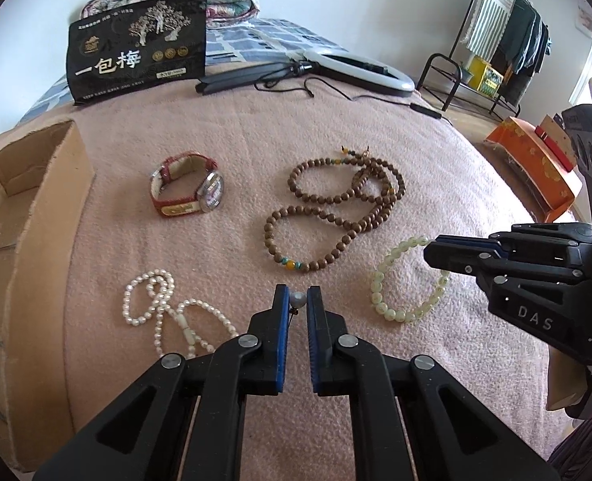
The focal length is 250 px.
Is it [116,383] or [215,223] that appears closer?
[116,383]

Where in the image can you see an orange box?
[536,168]

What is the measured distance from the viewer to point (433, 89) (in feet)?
5.215

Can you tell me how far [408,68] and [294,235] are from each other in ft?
7.181

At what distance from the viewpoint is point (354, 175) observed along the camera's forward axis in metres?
0.221

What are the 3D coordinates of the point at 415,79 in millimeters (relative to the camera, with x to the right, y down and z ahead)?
(1041, -1383, 1628)

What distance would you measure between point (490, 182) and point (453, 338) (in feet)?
0.907

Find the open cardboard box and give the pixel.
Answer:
[42, 233]

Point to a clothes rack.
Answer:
[496,56]

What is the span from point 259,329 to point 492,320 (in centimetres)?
20.6

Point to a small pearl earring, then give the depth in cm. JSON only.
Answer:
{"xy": [298, 299], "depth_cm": 11.8}

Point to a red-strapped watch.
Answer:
(185, 191)

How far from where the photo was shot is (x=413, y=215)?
0.210 m

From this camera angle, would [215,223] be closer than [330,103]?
Yes

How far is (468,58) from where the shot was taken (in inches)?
49.17

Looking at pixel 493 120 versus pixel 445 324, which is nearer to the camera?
pixel 445 324

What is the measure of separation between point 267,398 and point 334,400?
0.038 metres

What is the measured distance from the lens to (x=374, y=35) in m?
1.249

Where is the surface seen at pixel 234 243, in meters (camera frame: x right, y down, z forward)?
(-0.042, 0.002, 0.166)

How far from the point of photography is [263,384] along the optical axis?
0.067 m

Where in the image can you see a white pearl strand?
(155, 297)

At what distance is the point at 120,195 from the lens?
0.557ft

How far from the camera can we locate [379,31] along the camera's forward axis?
1.220 meters
